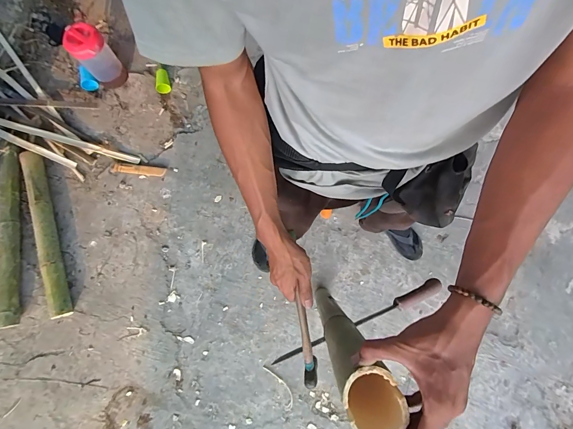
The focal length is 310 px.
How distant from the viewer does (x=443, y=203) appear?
19.18 inches

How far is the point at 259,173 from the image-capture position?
0.451m

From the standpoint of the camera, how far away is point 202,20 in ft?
0.953

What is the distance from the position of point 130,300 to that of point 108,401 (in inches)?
16.39

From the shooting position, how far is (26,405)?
1.315 m

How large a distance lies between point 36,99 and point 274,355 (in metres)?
1.768

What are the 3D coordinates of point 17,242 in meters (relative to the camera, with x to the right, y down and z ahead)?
(-1.237, 0.128, 1.428)

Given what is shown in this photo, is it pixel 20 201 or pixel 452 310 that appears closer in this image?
pixel 452 310

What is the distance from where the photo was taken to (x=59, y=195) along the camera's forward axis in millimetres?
1517

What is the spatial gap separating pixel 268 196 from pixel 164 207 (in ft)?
3.854

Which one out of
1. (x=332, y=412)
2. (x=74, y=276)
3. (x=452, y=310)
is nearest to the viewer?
(x=452, y=310)

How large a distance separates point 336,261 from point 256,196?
40.13 inches

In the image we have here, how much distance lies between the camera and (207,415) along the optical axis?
4.233 feet

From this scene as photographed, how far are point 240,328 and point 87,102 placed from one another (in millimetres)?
1406

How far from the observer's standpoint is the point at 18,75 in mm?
1624

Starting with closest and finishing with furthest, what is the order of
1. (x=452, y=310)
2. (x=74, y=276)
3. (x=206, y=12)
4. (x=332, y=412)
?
(x=206, y=12)
(x=452, y=310)
(x=332, y=412)
(x=74, y=276)

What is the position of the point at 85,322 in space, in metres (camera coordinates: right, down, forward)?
(-0.897, 0.484, 1.384)

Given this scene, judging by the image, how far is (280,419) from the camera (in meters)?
1.287

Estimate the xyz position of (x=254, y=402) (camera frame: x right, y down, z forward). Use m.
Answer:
(-0.135, 0.787, 1.298)

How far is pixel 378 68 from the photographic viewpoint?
0.263 m

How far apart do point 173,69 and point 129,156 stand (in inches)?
20.90

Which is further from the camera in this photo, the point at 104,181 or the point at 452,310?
the point at 104,181
